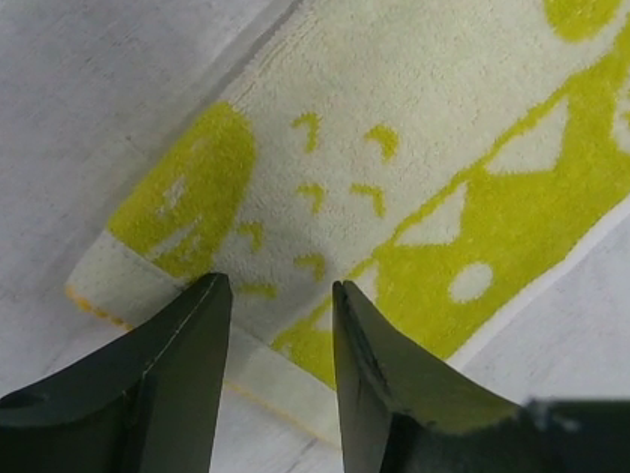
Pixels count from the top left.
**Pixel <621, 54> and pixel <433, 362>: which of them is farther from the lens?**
pixel <621, 54>

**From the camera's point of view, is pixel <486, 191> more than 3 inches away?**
yes

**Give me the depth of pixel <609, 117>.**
6.8 inches

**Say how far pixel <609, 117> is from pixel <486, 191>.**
1.7 inches

